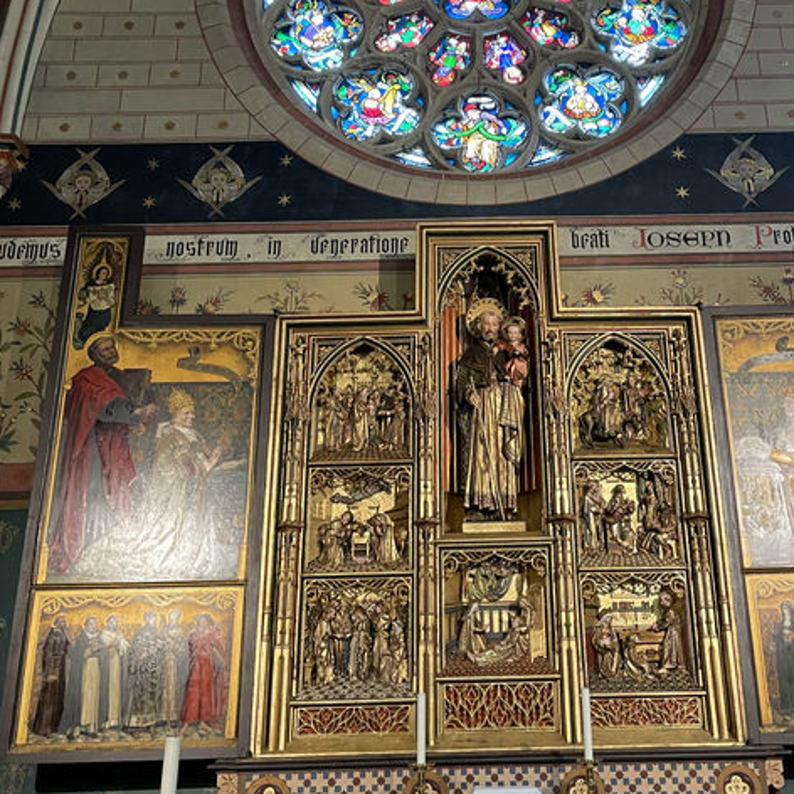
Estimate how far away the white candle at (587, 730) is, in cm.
588.5
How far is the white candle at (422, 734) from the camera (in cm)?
577.3
